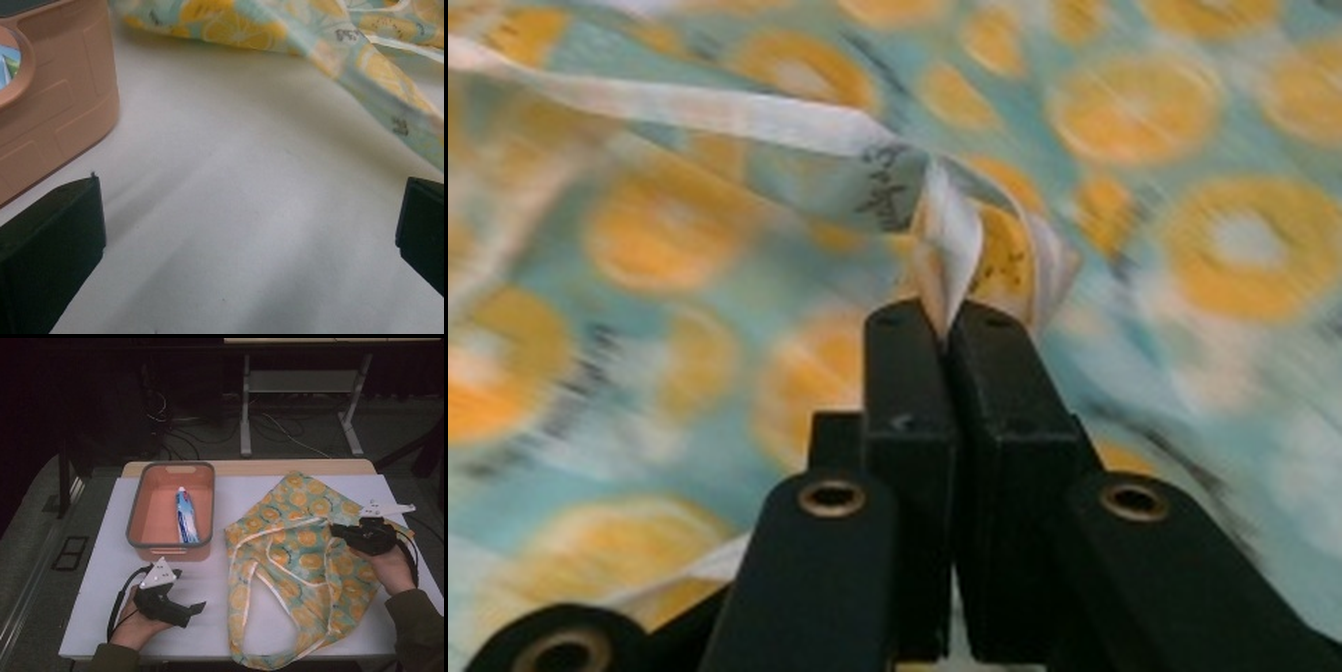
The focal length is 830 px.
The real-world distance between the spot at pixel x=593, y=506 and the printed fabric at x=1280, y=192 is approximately 19.2 centimetres.
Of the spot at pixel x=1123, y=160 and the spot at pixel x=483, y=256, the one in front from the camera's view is the spot at pixel x=483, y=256.
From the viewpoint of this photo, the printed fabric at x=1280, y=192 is 22.8 centimetres away.
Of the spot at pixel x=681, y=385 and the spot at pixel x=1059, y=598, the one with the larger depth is the spot at pixel x=681, y=385.
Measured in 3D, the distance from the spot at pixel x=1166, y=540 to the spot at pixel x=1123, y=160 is 19.0 centimetres.
